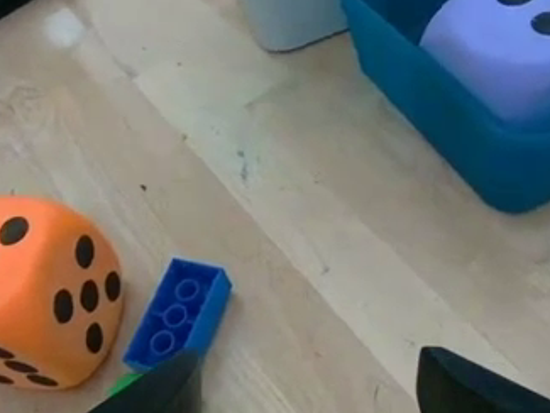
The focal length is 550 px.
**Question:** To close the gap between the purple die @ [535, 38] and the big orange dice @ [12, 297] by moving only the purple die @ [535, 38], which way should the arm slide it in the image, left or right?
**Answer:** left

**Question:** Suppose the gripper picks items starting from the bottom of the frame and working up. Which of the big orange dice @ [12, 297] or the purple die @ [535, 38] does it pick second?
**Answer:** the purple die

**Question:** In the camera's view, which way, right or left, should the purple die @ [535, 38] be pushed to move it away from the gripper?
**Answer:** right

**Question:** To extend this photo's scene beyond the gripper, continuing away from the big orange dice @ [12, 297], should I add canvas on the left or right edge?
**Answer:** right

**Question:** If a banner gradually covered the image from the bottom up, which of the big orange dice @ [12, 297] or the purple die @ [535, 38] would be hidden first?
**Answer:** the big orange dice

